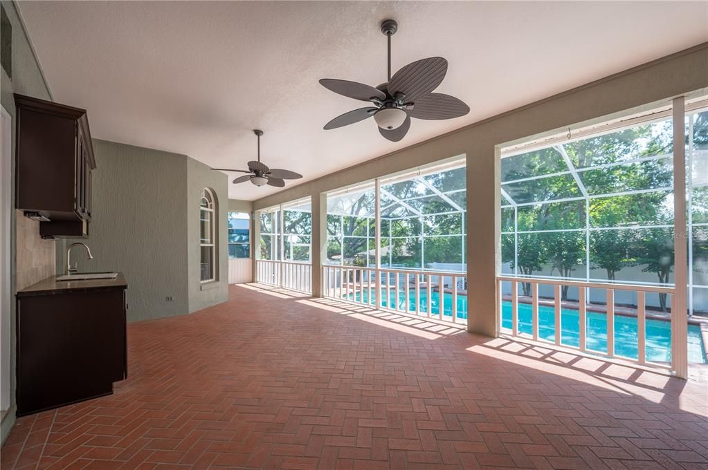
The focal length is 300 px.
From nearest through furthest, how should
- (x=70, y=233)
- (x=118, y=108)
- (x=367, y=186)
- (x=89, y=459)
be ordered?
(x=89, y=459)
(x=70, y=233)
(x=118, y=108)
(x=367, y=186)

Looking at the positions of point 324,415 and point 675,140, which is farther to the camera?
point 675,140

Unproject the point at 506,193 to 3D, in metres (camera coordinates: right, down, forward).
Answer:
(3.73, -1.02, 7.21)

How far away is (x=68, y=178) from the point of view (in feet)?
7.04

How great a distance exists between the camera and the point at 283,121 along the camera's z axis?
148 inches

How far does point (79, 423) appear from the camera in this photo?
1956mm

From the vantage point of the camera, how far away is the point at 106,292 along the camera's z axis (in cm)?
236

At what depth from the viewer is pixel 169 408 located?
2143 millimetres

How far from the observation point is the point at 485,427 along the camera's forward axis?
6.24ft

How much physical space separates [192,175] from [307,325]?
345cm

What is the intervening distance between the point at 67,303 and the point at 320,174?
4.98m

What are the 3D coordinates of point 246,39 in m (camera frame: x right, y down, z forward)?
(-0.81, -1.49, 2.25)

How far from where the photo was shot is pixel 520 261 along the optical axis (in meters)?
8.57

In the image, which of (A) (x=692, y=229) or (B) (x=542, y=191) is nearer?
(A) (x=692, y=229)

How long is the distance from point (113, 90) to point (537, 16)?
3.81 meters

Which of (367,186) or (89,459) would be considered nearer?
(89,459)

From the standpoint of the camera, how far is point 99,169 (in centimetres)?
445

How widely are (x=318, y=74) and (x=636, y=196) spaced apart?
7.06m

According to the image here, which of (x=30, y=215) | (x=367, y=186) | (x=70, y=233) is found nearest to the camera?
(x=30, y=215)

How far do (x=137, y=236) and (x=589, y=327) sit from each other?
354 inches

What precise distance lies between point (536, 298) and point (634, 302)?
6186 mm

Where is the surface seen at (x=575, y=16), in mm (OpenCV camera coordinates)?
(1535, -1518, 2051)

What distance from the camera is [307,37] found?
224 cm
